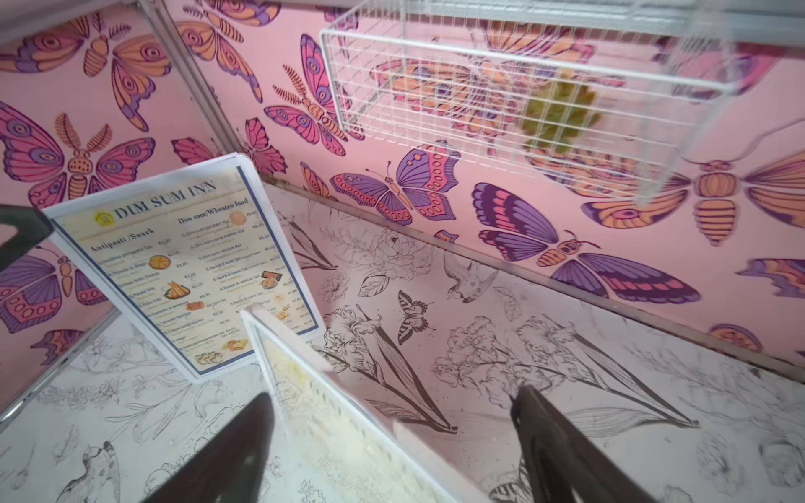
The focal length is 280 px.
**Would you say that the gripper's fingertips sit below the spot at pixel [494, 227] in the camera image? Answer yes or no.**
yes

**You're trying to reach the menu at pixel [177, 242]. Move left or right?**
left

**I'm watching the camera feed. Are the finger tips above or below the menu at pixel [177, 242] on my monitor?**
below

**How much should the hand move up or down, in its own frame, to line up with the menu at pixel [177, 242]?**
down by 6.7 cm

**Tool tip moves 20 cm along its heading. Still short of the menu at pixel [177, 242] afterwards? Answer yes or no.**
yes

